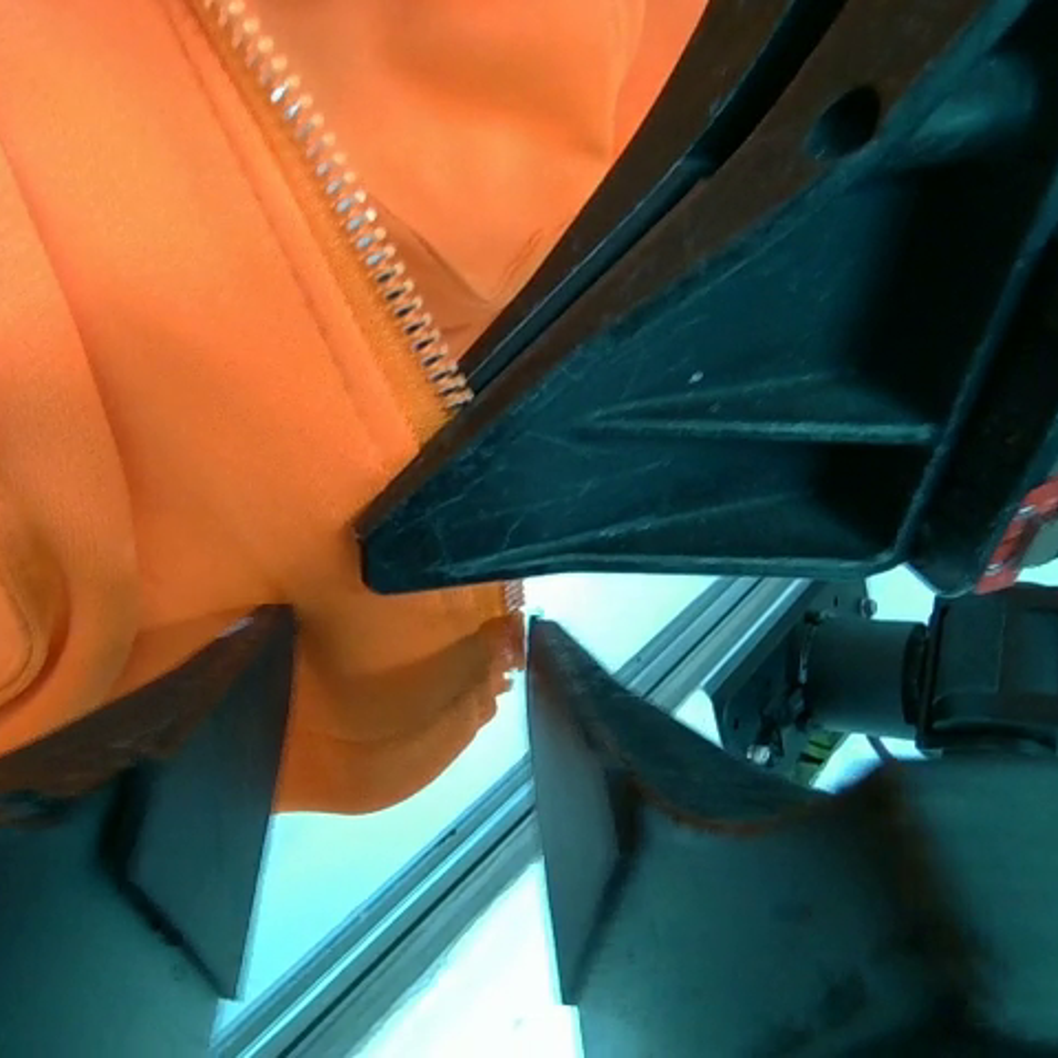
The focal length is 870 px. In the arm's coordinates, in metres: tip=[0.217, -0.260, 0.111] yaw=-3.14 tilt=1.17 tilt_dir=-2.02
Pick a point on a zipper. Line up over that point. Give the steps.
Zipper: pixel (274, 87)
Going straight down, the gripper lands at: (403, 633)
Gap right in the image ≈ -0.044 m
Gap up in the image ≈ 0.070 m
Image right, in the arm's axes = (cos(yaw), sin(yaw)) = (cos(-3.14), sin(-3.14)) = (-1.000, -0.002)
Image up, in the arm's axes = (-sin(yaw), cos(yaw)) = (0.002, -1.000)
Move = gap right * image right + gap up * image up = -0.044 * (-1.000, -0.002) + 0.070 * (0.002, -1.000) = (0.044, -0.070) m
Goal = tip + move = (0.217, -0.260) + (0.044, -0.070) = (0.261, -0.330) m
Length of the move = sqrt(0.044^2 + (-0.070)^2) = 0.083 m
Lined up already (within 0.02 m)? 0.083 >= 0.02, so no
